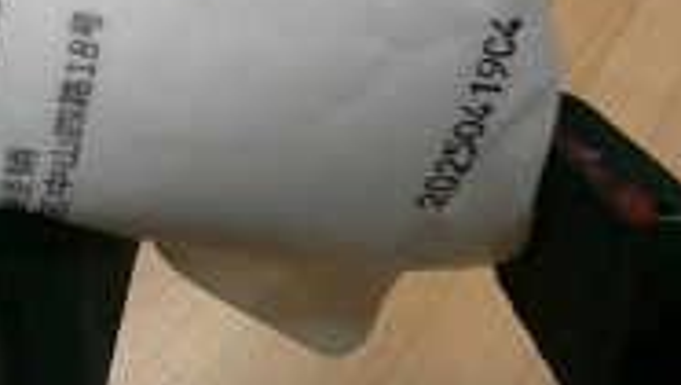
Can you tell if pixel (x=675, y=148) is more than 100 millimeters away from the camera? (Y/N) Y
Can you tell if pixel (x=510, y=64) is more than 30 millimeters away from the camera? (Y/N) Y
Can you tell if pixel (x=287, y=137) is more than 40 millimeters away from the camera? (Y/N) Y
Can you tell if pixel (x=181, y=306) is more than 91 millimeters away from the camera? (Y/N) Y
Can you tell if pixel (x=126, y=357) is more than 130 millimeters away from the camera? (Y/N) Y
Can you tell if pixel (x=437, y=375) is more than 400 millimeters away from the camera? (Y/N) N
how about pixel (x=492, y=12), is it farther than 79 millimeters from the camera
(Y/N) N
